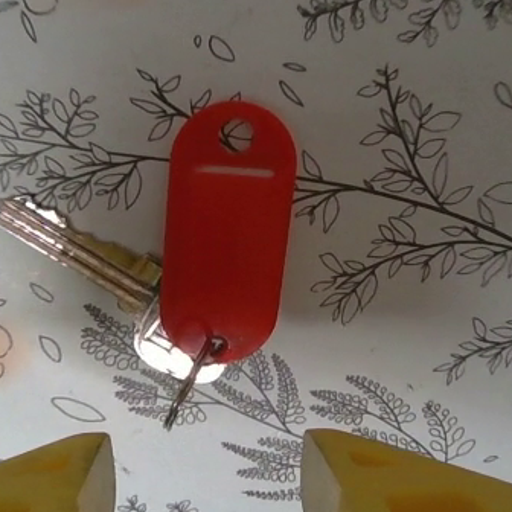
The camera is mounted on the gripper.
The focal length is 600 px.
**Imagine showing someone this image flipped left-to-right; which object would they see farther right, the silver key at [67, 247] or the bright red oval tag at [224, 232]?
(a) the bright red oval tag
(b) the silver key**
b

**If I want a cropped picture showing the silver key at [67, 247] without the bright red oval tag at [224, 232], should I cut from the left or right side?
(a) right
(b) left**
a

